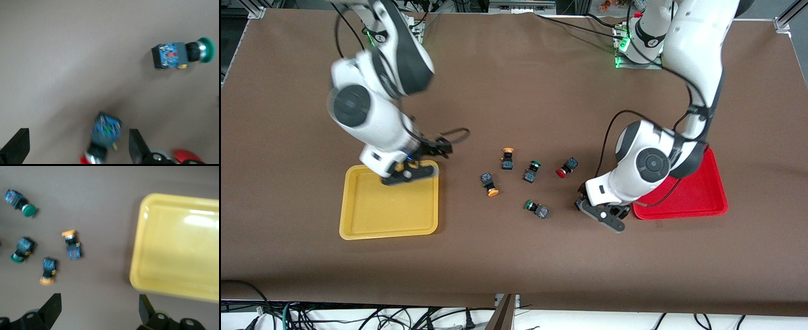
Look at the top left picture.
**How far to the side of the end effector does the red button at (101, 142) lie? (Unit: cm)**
Just about 2.6 cm to the right.

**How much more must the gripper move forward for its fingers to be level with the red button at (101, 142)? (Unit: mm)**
About 68 mm along the axis.

